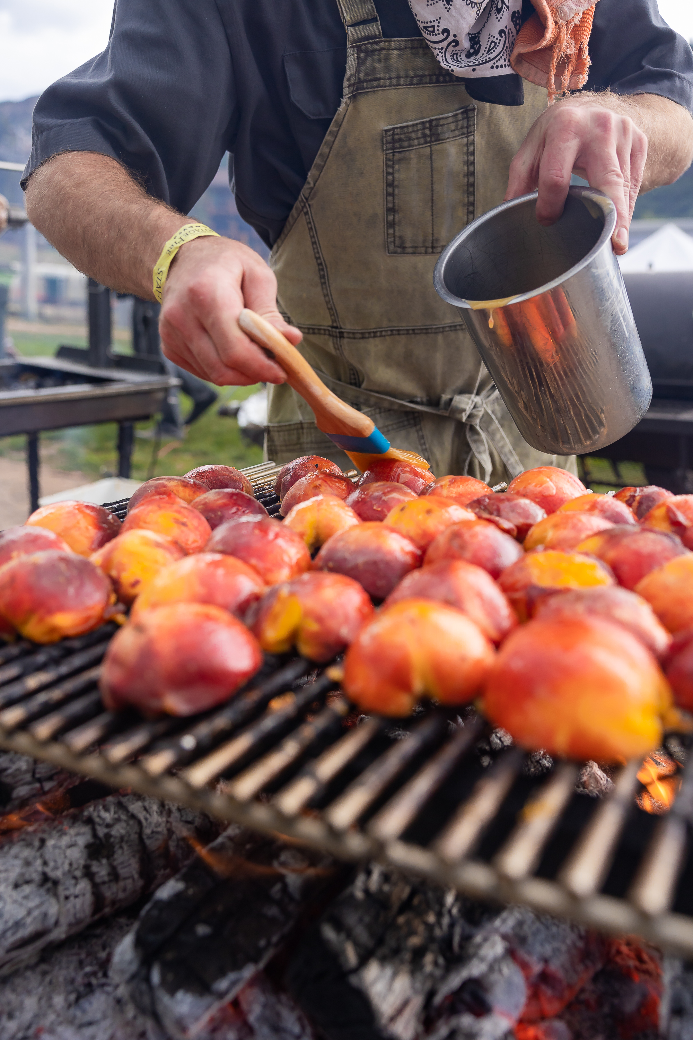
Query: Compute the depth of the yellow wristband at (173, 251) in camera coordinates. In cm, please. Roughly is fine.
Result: 65 cm
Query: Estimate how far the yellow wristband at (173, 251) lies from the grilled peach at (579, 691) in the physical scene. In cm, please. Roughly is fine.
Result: 43 cm
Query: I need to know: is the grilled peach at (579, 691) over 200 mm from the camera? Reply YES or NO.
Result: YES
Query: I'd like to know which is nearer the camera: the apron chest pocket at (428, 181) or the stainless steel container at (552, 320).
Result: the stainless steel container
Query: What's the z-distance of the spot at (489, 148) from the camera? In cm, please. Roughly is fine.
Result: 89 cm
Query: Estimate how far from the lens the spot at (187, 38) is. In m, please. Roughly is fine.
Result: 0.81 m
